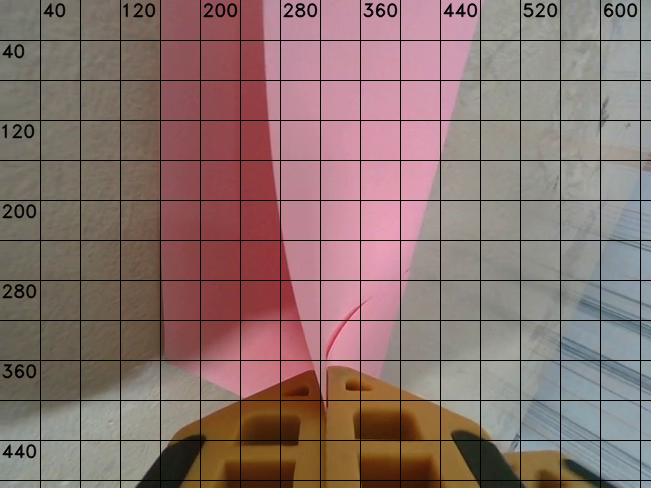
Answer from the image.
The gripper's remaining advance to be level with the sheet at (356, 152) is 4.3 centimeters.
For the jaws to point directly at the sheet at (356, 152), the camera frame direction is up.
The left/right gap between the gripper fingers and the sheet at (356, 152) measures 0.9 centimeters to the right.
